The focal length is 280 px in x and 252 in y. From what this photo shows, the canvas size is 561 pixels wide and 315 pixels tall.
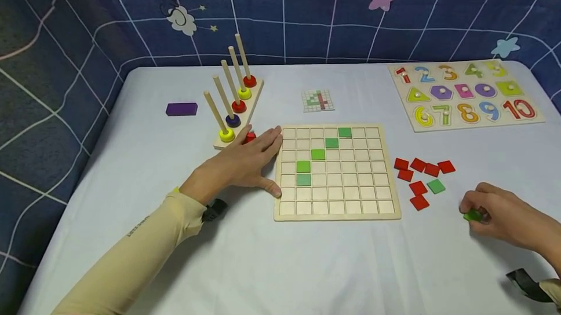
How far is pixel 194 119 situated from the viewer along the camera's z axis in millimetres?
638

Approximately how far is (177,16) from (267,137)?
360 mm

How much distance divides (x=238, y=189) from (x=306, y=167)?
0.439 ft

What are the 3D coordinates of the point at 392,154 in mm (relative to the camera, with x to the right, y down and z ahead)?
(225, -6, 543)

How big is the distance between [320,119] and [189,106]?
11.54 inches

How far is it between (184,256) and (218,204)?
10.1 cm

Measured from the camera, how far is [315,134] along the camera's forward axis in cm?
58.3

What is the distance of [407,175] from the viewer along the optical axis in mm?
517

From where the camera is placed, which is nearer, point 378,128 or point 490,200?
point 490,200

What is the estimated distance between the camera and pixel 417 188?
0.51m

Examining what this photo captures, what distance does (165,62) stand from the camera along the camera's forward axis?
2.391 feet

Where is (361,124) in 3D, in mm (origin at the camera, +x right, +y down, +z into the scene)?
(173, -77, 585)

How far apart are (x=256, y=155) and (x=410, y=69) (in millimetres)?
465

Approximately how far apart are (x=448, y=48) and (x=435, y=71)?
3.23 inches

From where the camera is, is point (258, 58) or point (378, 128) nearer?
point (378, 128)

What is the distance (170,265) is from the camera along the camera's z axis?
479 mm

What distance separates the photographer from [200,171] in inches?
17.44

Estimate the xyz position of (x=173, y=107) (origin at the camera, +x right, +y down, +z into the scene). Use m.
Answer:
(-0.233, -0.124, 0.637)

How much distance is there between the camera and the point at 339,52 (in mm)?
685

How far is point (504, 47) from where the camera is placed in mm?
626

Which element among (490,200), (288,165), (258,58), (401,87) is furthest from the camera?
(258,58)

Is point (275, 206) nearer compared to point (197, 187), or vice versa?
point (197, 187)

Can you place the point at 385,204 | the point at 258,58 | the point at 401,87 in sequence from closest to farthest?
the point at 385,204 < the point at 401,87 < the point at 258,58
